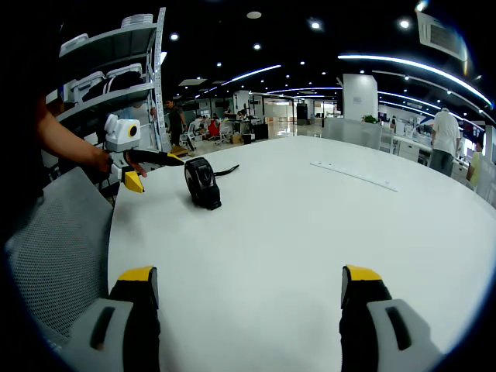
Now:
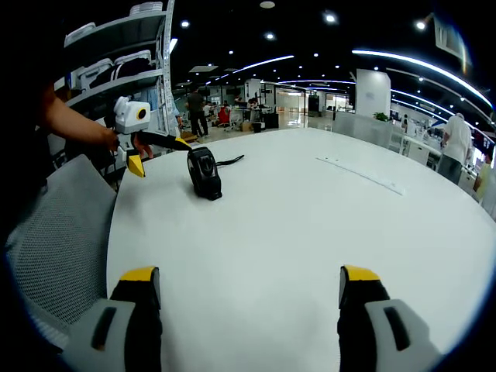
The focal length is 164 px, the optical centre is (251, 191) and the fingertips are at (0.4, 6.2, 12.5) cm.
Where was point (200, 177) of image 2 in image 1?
[198, 186]
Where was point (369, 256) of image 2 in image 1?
[368, 256]
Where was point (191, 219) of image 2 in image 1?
[190, 229]
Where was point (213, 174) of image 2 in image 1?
[211, 184]
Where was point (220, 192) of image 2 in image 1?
[220, 201]
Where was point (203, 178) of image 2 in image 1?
[202, 188]
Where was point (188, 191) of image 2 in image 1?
[186, 202]
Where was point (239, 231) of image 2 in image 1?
[241, 237]
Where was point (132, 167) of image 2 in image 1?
[129, 183]
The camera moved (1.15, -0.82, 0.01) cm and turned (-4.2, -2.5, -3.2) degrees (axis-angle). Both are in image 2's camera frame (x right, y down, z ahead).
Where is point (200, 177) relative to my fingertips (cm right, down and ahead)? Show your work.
In image 1: (198, 186)
Lens distortion: small
Without the rotation = (198, 186) rotated by (4.2, 2.5, 3.2) degrees = (206, 171)
Disparity in x = 206 - 200 = 6 px, too small to triangulate
Estimated depth ≈ 29.2 cm
Right of the camera ≈ -9.4 cm
Down from the camera ≈ -2.6 cm
From the fingertips = (right, down, depth) - fingertips = (-9.4, -2.6, 29.2) - (0.4, 6.2, 12.5) = (-9.8, -8.8, 16.7) cm
Would the fingertips close on that exact spot? no
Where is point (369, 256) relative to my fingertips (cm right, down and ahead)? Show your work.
In image 1: (368, 256)
Lens distortion: too large to triangulate
Estimated depth ≈ 16.9 cm
Right of the camera ≈ 16.2 cm
Down from the camera ≈ 9.0 cm
From the fingertips = (right, down, depth) - fingertips = (16.2, 9.0, 16.9) - (0.4, 6.2, 12.5) = (15.8, 2.8, 4.4) cm
Would the fingertips close on that exact spot? no
